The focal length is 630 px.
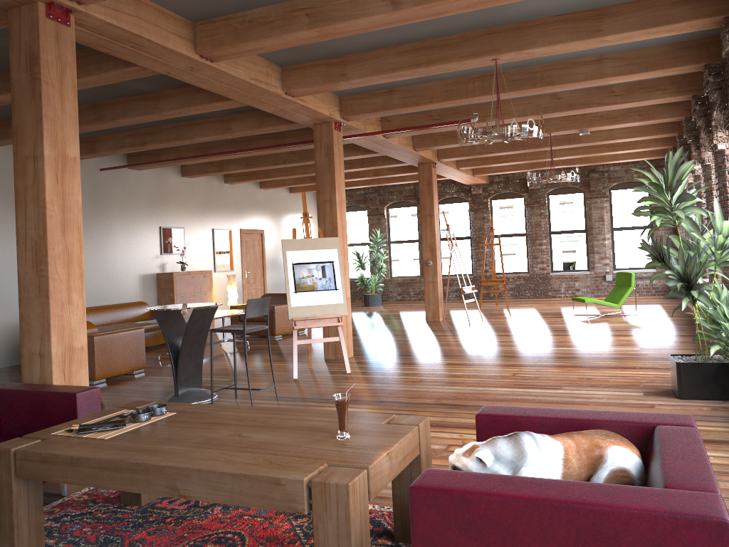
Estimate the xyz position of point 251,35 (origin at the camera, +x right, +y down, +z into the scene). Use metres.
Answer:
(-0.93, -1.72, 5.20)

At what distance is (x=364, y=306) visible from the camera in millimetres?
16949

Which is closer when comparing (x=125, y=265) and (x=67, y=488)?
(x=67, y=488)

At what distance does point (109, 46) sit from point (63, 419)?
2.93 m

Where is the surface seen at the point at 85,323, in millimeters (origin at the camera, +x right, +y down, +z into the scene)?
(-1917, 539, 4326)

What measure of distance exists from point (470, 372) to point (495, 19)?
11.9 feet

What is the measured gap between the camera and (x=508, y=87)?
23.9 feet

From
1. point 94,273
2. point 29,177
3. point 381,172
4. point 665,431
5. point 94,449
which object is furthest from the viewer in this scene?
point 381,172

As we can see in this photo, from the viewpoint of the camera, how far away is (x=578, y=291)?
1576cm

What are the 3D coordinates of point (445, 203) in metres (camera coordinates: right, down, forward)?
(2.21, -1.12, 17.26)

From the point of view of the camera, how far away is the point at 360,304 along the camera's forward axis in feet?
58.4

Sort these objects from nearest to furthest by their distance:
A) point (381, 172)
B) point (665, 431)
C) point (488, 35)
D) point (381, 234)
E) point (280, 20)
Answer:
point (665, 431) → point (280, 20) → point (488, 35) → point (381, 172) → point (381, 234)

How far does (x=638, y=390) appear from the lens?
18.4 ft

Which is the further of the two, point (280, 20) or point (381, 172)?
point (381, 172)

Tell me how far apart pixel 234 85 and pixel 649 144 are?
8.89 meters

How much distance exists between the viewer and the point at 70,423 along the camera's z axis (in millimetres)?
3125

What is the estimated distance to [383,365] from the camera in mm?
7549

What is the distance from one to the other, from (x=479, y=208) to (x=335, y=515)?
593 inches

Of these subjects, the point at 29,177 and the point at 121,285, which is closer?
the point at 29,177

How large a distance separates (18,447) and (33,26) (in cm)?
278

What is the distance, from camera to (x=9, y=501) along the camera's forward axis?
2.72 meters

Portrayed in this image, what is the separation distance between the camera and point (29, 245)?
4.15 metres

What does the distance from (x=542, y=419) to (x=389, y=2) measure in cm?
334
